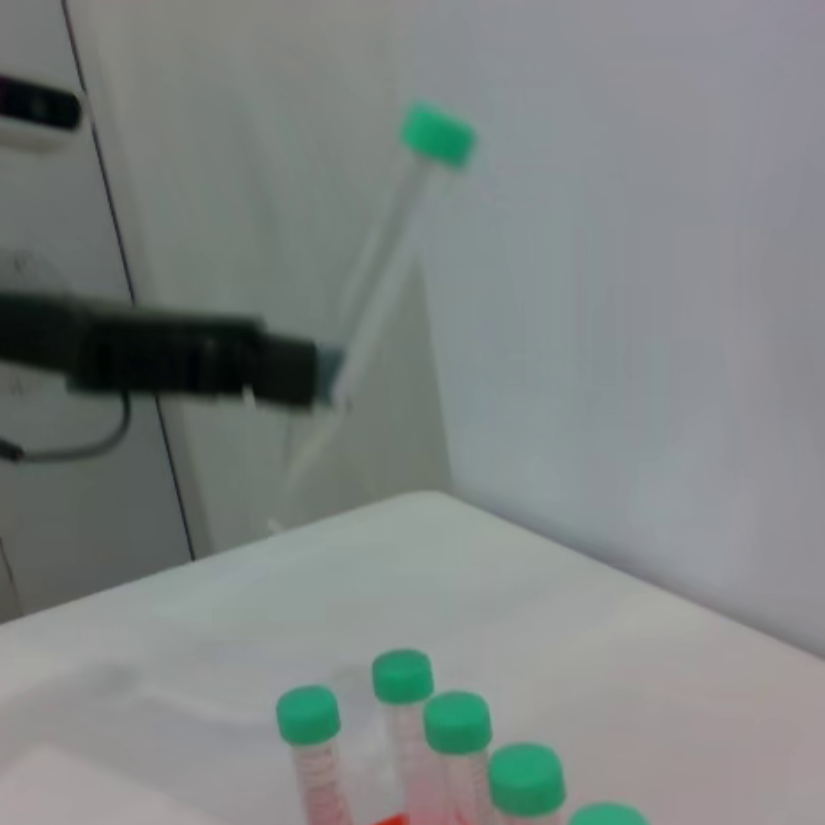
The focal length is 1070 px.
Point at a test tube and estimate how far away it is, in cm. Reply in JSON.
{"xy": [306, 711], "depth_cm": 35.2}
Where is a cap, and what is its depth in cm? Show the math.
Location: (525, 772)
Edge pixels: (490, 780), (564, 780)
Size in the image = 564 - 490 = 74 px
Real size ≈ 2.0 cm
Distance = focal length * real size / size in the image = 1070 * 2.0 / 74 = 28.9 cm
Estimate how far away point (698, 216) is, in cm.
56.8
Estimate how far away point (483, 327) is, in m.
0.782
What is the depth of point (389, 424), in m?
1.315
